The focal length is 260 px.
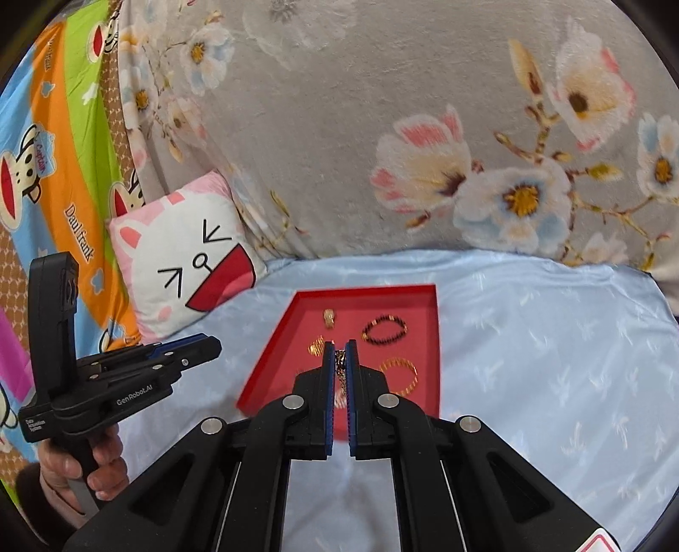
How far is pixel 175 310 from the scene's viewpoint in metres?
0.50

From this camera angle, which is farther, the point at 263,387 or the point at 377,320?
the point at 377,320

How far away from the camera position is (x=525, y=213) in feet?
1.15

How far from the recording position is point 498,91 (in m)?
0.23

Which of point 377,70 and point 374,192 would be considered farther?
point 374,192

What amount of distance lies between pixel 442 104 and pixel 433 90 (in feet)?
0.08

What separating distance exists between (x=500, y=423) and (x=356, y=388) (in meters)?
0.26

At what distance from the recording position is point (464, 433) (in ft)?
0.20

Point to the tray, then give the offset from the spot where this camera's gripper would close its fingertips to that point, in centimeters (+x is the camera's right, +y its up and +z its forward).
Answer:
[271,364], offset (-10.5, -8.2, 24.3)

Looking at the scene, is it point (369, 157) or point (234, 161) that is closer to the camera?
point (369, 157)

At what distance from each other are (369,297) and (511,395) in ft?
0.88

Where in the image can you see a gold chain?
(339, 361)

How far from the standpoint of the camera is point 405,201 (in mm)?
438

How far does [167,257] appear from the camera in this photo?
48.8cm

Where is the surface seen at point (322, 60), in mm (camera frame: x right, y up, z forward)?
(-28, 341, 288)

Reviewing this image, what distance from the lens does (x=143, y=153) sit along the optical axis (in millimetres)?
484

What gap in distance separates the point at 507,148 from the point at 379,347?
35.7 centimetres

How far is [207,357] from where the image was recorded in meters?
0.18

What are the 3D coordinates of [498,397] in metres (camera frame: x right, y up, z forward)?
(0.191, -0.135, 0.258)

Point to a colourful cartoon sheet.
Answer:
[55, 148]
